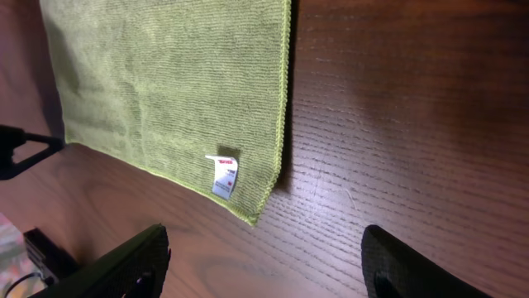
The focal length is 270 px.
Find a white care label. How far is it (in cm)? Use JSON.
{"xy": [226, 165], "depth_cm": 19.8}
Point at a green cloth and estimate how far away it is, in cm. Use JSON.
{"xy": [169, 65], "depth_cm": 20.9}
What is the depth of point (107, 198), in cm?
32.3
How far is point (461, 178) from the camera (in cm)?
12.2
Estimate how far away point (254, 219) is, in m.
0.18
